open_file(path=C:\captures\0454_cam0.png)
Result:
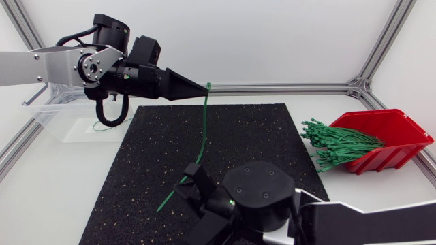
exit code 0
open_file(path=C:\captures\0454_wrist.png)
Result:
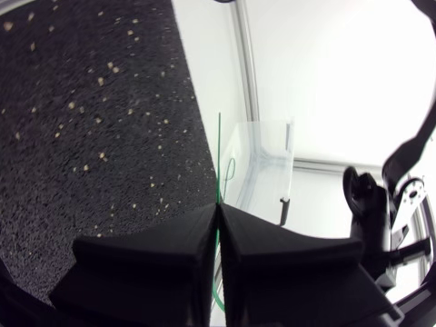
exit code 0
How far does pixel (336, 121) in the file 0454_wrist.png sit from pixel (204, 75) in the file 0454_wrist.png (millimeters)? 548 millimeters
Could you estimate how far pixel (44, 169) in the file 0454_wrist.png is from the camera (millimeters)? 118 millimeters
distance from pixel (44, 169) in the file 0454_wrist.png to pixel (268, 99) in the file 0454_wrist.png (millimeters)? 712 millimeters
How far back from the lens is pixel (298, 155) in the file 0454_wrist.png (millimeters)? 851 millimeters
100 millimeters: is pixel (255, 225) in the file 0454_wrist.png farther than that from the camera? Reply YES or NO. NO
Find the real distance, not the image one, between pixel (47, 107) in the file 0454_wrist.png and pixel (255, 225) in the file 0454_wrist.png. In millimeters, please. 162 millimeters
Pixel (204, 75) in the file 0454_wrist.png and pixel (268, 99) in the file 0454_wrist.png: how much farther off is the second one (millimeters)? 326 millimeters
